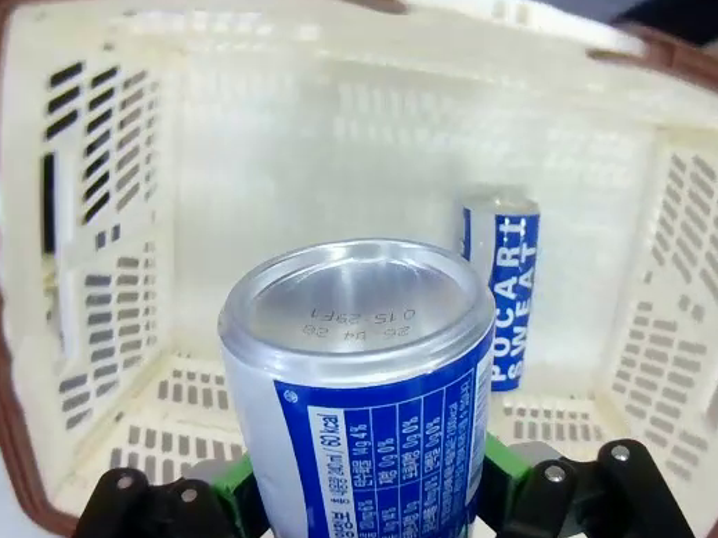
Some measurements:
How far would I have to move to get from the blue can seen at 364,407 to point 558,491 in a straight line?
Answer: 49 millimeters.
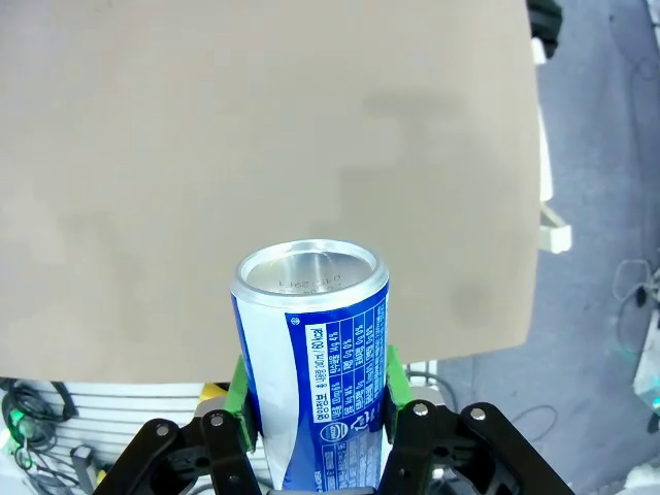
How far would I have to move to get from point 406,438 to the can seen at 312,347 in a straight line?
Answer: 37 millimeters.
